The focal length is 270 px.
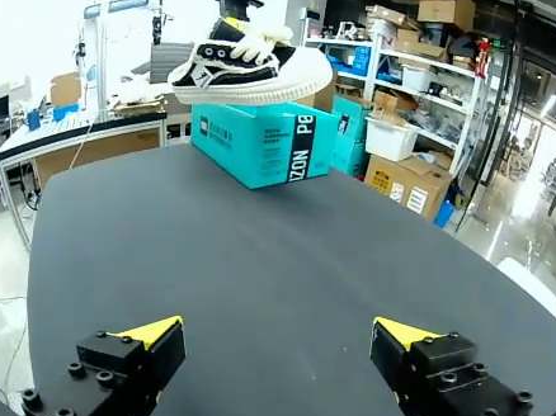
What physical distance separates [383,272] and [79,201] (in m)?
0.552

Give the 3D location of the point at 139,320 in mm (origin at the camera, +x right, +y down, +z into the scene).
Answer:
(-148, 119, 239)

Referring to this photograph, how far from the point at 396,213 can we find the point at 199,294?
430mm

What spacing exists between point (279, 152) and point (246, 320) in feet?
1.135

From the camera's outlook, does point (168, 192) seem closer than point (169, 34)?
Yes

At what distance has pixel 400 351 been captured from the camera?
71 mm

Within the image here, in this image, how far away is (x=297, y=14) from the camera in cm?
306.5

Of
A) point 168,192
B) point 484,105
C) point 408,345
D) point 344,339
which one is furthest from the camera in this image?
point 484,105

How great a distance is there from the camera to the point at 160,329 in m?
0.082

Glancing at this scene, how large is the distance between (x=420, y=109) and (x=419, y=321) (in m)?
2.720

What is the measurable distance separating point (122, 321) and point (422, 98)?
9.649 feet

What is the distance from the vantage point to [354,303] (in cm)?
30.5

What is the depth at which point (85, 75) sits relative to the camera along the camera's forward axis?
1121 millimetres

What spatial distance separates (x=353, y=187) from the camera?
0.615m

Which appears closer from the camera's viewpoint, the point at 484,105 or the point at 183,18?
the point at 484,105

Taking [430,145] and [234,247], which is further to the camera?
[430,145]

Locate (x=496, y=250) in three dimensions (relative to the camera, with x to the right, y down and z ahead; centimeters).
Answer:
(218.0, 39.2, 197.0)

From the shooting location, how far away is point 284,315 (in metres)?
0.279

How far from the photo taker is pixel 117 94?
1251mm

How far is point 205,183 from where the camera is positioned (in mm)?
531

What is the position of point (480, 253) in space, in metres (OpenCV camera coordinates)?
(1.847, 0.387, 1.897)

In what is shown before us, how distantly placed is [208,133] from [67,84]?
1393 mm

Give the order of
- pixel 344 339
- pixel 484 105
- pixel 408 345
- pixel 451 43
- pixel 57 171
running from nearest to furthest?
pixel 408 345
pixel 344 339
pixel 57 171
pixel 451 43
pixel 484 105
